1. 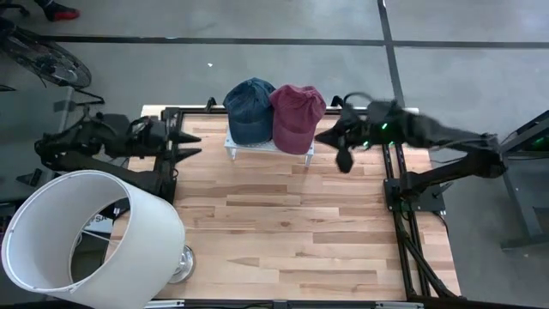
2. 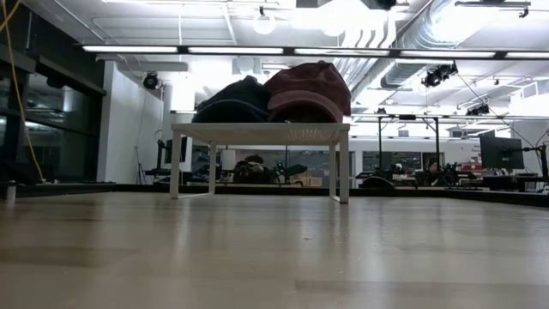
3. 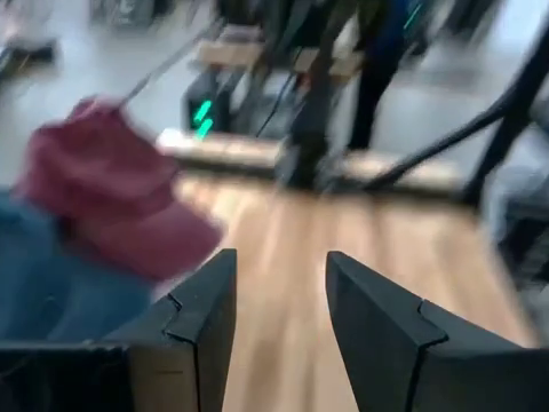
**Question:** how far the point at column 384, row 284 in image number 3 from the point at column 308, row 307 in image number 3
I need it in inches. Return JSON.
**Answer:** {"result_in": 20.2}

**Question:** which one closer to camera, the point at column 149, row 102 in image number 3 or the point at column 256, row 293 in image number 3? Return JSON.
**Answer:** {"result": "point at column 256, row 293 in image number 3"}

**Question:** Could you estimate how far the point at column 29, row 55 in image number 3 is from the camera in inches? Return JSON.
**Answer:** {"result_in": 137.1}

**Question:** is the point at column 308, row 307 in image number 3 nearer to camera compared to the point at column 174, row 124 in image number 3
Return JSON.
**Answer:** {"result": true}

